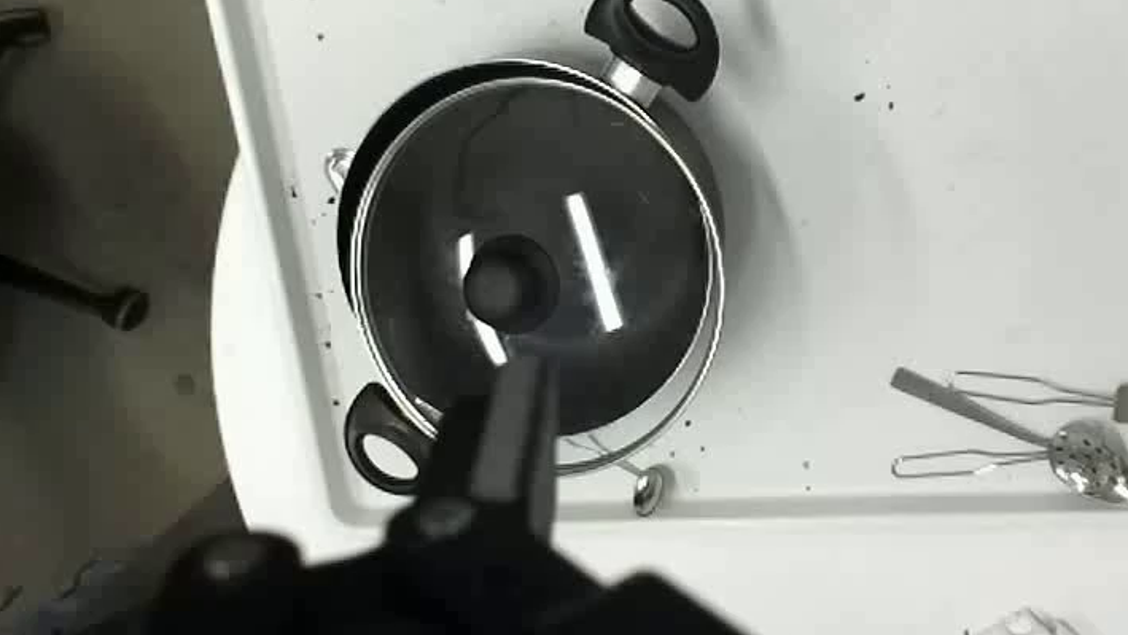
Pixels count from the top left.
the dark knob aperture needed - 5.3 cm.
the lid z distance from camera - 78.5 cm.
